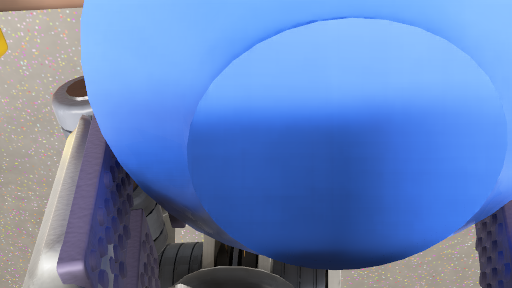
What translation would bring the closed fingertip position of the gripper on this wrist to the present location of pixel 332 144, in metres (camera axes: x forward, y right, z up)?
(-0.080, -0.004, -0.015)

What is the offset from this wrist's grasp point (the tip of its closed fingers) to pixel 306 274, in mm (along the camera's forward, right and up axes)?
(406, 45, -163)

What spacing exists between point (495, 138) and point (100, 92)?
5.0cm

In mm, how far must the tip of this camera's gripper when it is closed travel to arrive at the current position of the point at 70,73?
1205

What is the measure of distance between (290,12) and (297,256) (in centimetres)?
3.2

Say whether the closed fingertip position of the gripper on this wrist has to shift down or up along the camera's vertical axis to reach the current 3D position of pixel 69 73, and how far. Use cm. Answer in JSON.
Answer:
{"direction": "up", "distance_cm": 16.8}

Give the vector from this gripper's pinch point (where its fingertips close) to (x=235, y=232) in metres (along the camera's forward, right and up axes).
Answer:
(-0.071, -0.015, -0.026)

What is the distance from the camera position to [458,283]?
5.308 ft

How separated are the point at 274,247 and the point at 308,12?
0.100 feet

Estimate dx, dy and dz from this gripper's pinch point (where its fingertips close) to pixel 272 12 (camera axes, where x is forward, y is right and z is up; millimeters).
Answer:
(-84, -11, -1)

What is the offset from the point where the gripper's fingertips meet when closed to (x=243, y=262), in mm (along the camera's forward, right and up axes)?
(411, -27, -151)

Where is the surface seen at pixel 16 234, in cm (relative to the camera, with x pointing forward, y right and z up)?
(161.7, -82.2, -31.1)

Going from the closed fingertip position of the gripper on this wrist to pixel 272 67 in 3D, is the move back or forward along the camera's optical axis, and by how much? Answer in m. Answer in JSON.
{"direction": "back", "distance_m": 0.085}

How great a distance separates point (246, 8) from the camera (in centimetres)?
4.9

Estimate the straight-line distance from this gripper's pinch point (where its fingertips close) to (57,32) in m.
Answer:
1.163

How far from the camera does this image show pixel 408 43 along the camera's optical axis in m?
0.044

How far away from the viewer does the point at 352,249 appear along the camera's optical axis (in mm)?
61

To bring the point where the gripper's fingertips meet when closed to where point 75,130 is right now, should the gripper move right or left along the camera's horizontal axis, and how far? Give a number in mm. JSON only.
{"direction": "left", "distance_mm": 47}

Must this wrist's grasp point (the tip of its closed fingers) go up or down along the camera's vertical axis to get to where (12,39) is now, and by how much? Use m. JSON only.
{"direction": "up", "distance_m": 0.245}

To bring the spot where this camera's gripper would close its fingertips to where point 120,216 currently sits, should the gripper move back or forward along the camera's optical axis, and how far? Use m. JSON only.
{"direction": "back", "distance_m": 0.051}
